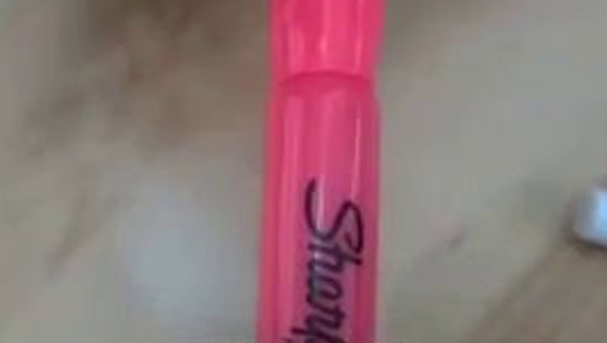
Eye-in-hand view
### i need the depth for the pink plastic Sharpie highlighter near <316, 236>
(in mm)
about 96 mm

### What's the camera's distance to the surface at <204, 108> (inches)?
about 5.0 in

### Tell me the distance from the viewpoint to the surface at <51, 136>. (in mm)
about 124 mm

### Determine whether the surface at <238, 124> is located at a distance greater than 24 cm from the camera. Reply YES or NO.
NO

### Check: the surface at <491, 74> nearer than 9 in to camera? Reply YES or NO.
YES

